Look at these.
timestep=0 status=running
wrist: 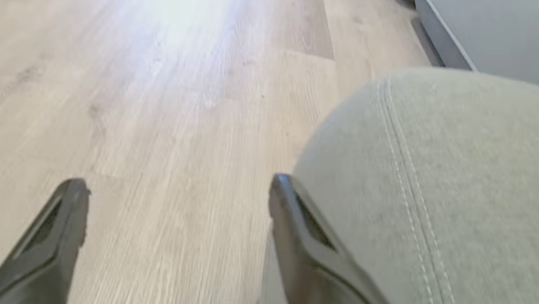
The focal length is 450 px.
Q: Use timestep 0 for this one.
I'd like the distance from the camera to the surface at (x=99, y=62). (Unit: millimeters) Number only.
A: 907
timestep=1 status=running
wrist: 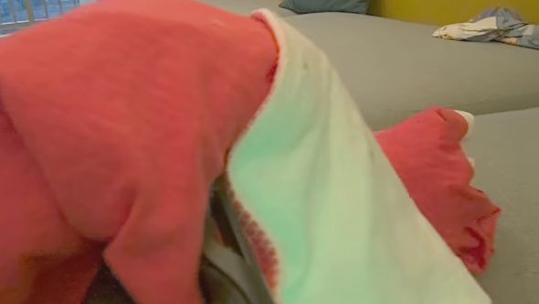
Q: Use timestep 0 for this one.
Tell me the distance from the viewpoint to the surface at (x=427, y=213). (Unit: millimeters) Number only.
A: 270
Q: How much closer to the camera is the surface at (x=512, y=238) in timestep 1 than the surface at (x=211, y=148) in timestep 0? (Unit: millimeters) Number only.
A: 390
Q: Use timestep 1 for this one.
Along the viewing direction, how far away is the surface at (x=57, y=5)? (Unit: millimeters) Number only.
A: 3409
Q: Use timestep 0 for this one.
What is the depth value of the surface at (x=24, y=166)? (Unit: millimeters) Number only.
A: 639
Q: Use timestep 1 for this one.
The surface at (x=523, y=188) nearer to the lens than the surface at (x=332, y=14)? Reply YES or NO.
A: YES
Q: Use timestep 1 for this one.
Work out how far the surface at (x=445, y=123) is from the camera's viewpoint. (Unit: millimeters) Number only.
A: 347
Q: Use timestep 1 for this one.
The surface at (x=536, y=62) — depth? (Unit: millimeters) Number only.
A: 983
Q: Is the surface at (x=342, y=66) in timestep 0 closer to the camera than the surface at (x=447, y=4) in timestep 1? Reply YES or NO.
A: YES
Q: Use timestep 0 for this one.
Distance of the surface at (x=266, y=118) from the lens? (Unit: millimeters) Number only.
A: 913
